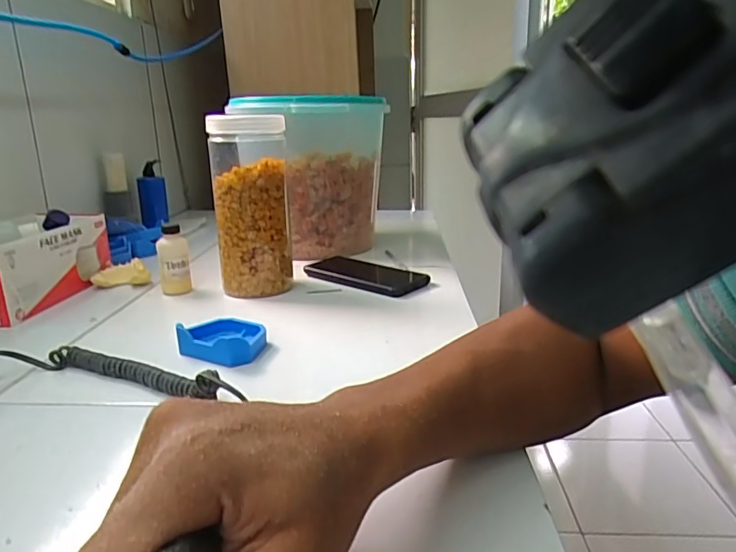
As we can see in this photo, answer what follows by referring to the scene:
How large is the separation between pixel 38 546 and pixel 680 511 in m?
1.52

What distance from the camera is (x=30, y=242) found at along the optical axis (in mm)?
594

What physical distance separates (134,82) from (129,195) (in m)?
0.21

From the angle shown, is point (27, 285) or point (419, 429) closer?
point (419, 429)

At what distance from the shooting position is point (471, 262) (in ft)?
5.78

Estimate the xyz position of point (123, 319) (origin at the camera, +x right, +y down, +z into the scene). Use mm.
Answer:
(-273, 49, 596)

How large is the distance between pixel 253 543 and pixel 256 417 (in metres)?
0.04

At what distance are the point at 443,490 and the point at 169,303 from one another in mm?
451

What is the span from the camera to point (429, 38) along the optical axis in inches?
84.42

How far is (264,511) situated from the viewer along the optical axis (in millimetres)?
185

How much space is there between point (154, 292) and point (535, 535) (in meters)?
0.54

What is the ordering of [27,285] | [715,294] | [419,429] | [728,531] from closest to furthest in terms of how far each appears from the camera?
[419,429] → [715,294] → [27,285] → [728,531]

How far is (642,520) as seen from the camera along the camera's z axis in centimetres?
135.7

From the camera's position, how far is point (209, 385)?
0.37 meters

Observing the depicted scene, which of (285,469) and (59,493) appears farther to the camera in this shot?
(59,493)

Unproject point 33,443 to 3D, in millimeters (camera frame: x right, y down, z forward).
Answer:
(-226, 113, 363)

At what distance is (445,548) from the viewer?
0.883 ft

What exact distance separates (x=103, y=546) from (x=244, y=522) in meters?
0.04

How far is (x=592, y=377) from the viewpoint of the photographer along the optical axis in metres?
0.36

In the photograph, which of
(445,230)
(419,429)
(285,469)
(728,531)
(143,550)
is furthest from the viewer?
(445,230)

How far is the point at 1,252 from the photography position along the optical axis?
0.55 meters

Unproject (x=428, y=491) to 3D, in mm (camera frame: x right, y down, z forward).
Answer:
(35, 124, 307)

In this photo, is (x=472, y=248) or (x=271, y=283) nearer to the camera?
(x=271, y=283)
